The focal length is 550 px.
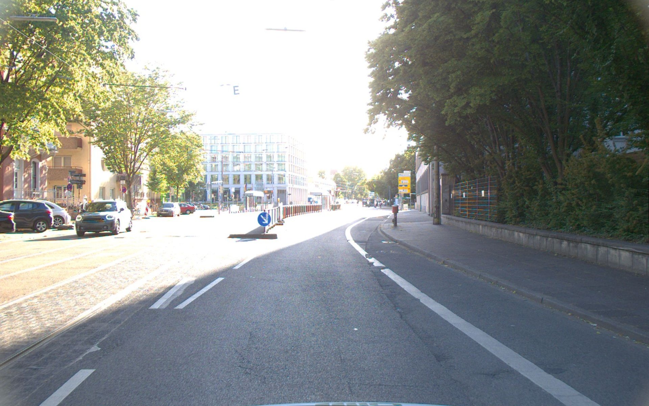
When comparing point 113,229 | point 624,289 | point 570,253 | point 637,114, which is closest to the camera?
point 624,289

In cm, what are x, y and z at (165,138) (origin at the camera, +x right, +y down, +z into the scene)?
(-1524, -537, 5046)

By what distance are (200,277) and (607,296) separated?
24.4 ft

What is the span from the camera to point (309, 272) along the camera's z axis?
39.9 feet

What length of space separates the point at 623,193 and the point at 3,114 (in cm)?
2196

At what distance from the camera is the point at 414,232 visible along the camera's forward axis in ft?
85.6

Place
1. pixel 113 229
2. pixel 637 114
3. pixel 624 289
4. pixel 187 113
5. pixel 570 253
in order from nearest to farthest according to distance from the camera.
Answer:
pixel 624 289 < pixel 637 114 < pixel 570 253 < pixel 113 229 < pixel 187 113

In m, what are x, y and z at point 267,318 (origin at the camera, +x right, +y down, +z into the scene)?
(-0.84, 1.53, 7.38)

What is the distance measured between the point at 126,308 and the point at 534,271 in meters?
8.49

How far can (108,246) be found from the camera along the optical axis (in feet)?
62.9

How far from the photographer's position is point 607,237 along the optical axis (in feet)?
44.4

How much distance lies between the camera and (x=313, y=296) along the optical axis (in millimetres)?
9068

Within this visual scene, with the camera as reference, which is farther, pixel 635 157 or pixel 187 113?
pixel 187 113

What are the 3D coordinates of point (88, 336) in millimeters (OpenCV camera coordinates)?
(-2752, 1481, 6232)

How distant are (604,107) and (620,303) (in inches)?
371

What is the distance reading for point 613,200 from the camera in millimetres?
14459

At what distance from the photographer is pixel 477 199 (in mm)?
26938

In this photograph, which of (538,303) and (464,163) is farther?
(464,163)

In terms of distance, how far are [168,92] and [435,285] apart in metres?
43.2

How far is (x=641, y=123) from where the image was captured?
11861 millimetres

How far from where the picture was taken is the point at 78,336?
6190 millimetres

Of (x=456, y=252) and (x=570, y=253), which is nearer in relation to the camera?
(x=570, y=253)

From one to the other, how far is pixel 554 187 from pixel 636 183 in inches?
148
